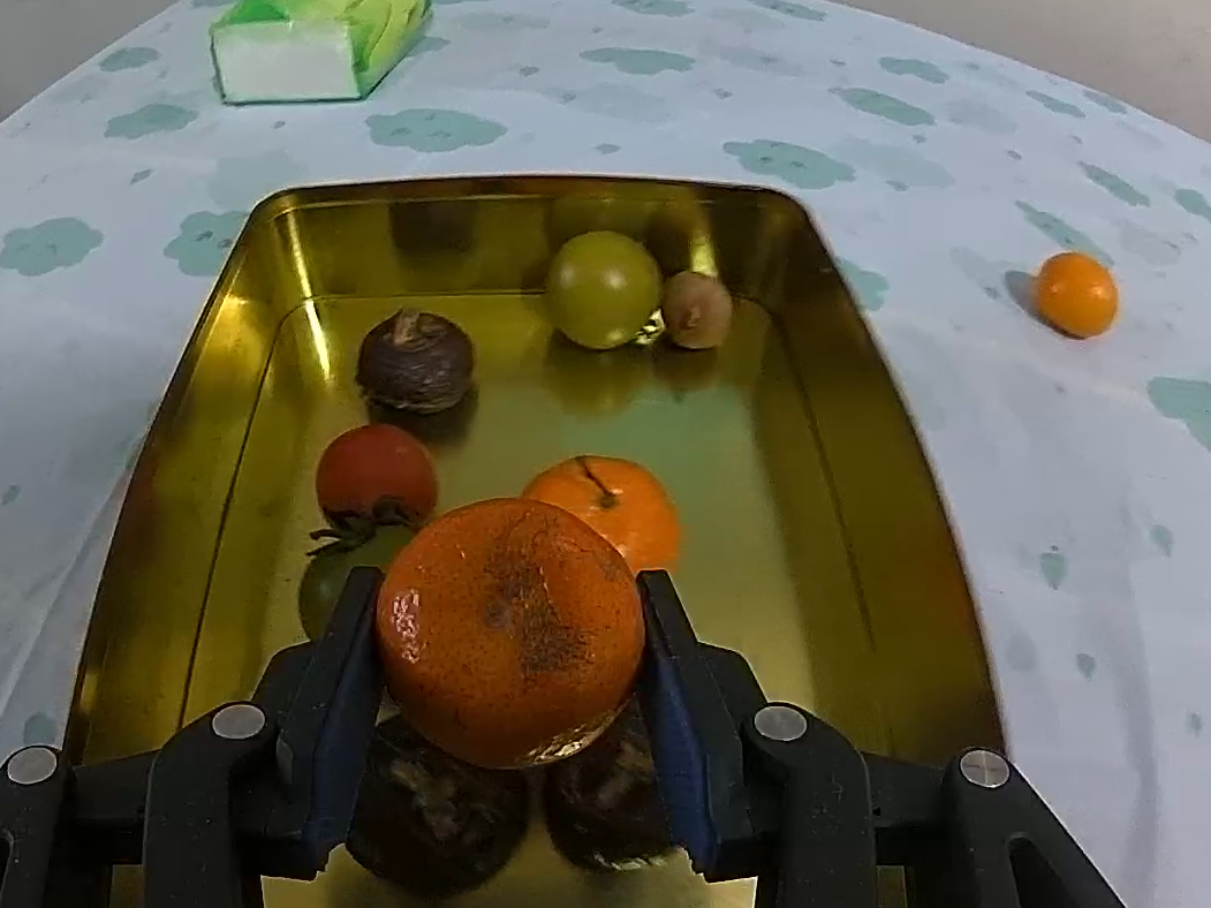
Q1. Where along the depth axis is the kiwi at 696,311, counting from the camera? Say it as you would aloud.
A1. Eight inches.

Q2. The green tissue box at 325,27 or the dark brown fruit at 414,363: which one is nearer the camera?
A2. The dark brown fruit.

Q3. The green fruit at 602,288 and the gold tray at 884,430: which one is nearer to the camera?
A3. The gold tray.

Q4. How far are the small orange at 1076,294 and the dark brown fruit at 414,363 from each other? Say it as you would aloud.
A4. Eleven inches.

Q5. Determine whether the red tomato at 377,473 or the small orange at 1076,294 is closer to the camera.
A5. The red tomato.

